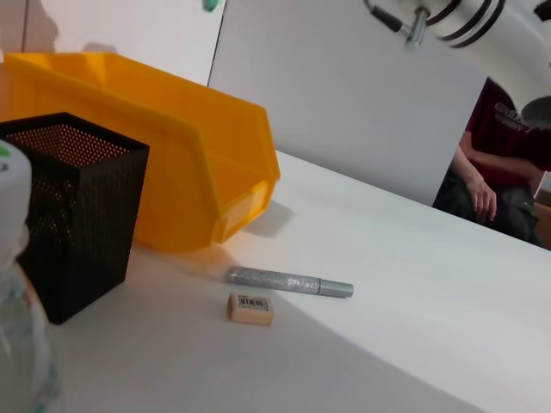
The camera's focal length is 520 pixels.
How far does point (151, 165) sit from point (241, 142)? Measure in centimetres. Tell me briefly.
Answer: It comes to 12.7 cm.
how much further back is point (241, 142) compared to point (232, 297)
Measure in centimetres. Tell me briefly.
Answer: It's 12.8 cm farther away.
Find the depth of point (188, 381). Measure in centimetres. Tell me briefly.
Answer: It's about 32.0 cm away.
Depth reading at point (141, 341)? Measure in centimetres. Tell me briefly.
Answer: It's about 34.3 cm away.
